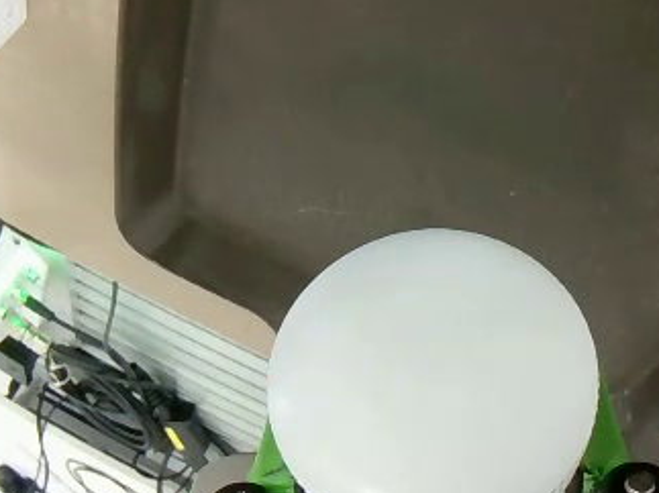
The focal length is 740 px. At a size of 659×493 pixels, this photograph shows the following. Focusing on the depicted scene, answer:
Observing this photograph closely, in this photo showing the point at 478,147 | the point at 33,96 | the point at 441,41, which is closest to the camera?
the point at 441,41

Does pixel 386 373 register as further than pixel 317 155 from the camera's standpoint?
No

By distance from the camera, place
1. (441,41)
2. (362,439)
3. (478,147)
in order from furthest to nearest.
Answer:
(478,147) → (441,41) → (362,439)

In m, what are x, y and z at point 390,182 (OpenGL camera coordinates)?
(0.025, 0.027, -0.310)

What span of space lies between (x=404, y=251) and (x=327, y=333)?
0.064 ft

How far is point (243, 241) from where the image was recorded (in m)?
0.38

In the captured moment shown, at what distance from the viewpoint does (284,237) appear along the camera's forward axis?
363 mm

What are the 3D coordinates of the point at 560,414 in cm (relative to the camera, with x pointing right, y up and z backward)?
(3.5, -2.6, -10.9)

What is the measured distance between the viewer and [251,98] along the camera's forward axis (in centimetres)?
30.7

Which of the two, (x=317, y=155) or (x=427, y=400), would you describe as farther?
(x=317, y=155)

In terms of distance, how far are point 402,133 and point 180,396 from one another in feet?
2.16

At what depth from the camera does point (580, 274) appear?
0.30 m

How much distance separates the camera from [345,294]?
0.400 ft

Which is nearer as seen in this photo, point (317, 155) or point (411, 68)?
point (411, 68)

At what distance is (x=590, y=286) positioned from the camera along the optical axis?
0.31 meters

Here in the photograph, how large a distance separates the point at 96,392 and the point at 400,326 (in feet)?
2.92

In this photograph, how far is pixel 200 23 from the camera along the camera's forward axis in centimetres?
28.7

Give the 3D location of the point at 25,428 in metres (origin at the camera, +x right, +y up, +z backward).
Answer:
(-0.457, -0.269, -1.020)

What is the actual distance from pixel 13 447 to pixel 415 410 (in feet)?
3.78

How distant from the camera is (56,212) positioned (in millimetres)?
435

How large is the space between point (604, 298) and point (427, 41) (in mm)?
139

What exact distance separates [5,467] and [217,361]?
2.162 ft

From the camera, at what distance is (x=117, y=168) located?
33.1 cm
